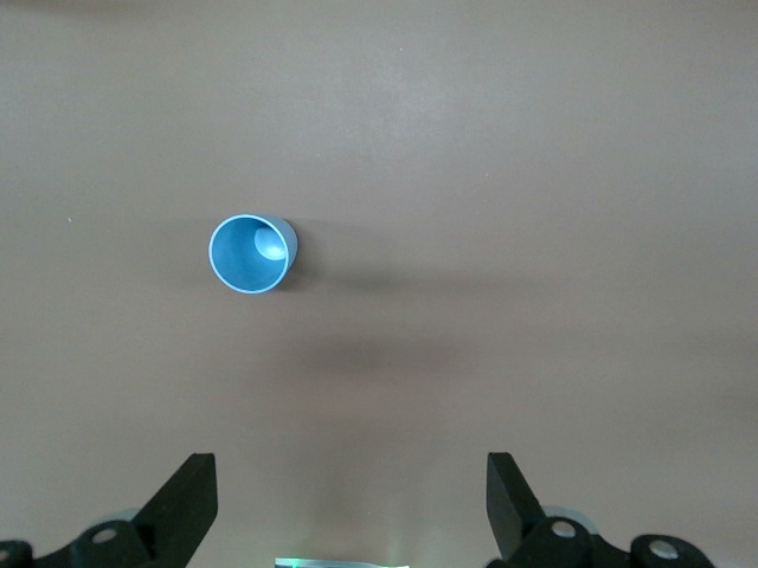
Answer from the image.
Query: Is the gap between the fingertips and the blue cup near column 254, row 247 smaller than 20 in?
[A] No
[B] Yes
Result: B
